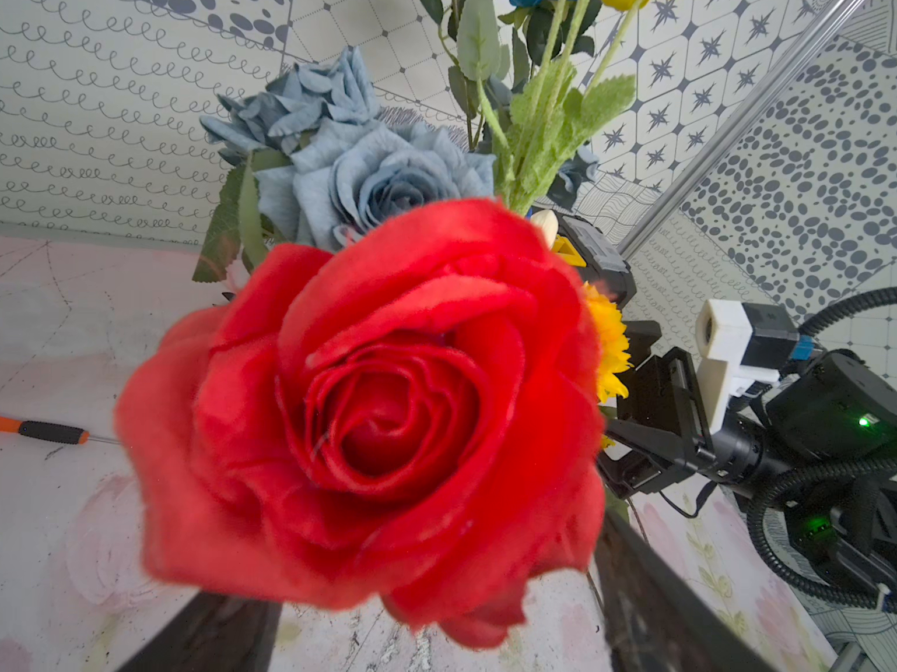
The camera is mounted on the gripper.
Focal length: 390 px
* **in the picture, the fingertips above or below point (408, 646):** above
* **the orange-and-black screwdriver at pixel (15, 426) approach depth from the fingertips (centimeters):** 19.3
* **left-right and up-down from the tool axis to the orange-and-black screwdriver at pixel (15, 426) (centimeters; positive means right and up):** -36.2, -14.2
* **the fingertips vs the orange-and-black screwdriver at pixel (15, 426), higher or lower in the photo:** lower
